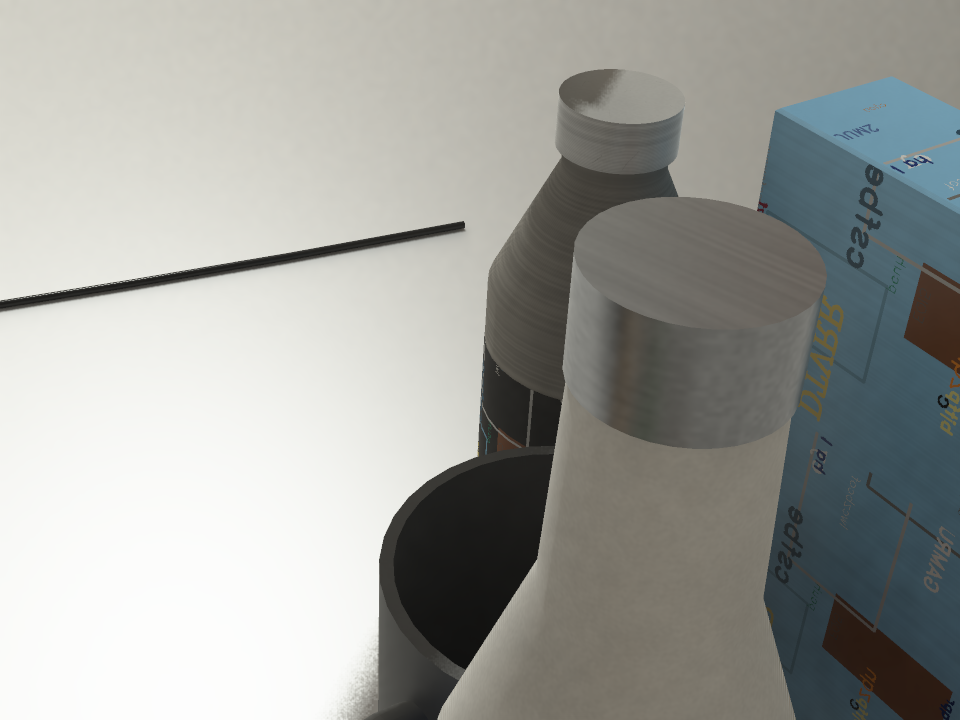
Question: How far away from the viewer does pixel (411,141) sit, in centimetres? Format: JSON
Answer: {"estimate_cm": 69.5}

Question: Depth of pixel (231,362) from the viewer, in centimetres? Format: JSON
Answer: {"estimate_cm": 54.0}

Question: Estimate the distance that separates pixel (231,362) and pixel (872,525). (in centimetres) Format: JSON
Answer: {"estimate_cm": 28.1}

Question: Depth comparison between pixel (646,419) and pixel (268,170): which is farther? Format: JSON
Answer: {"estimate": "pixel (268,170)"}

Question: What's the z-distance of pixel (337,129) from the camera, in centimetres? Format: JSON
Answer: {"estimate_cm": 70.1}

